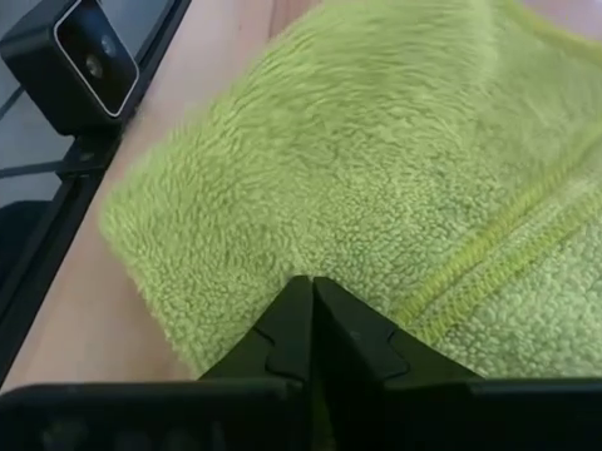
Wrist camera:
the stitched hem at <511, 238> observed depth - 112 mm.
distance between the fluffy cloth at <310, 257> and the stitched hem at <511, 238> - 55 mm.
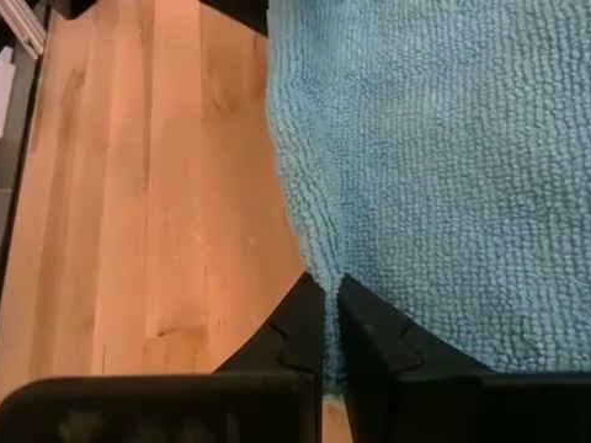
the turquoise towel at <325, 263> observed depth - 101 mm.
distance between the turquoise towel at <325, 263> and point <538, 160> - 58 mm.
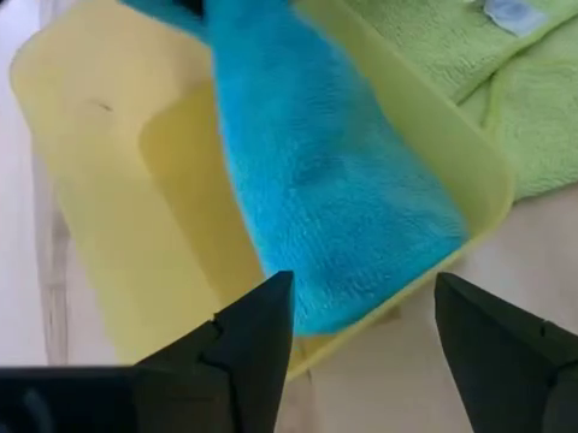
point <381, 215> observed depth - 133 mm.
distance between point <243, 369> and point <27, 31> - 344 mm.
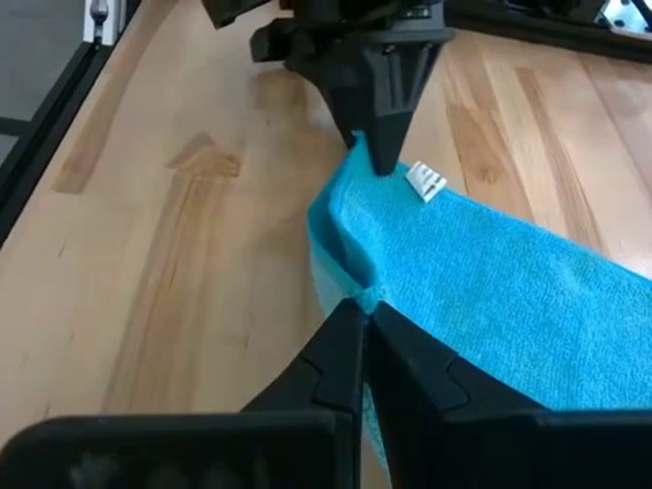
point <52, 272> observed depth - 194 mm.
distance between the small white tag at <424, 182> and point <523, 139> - 109 mm.
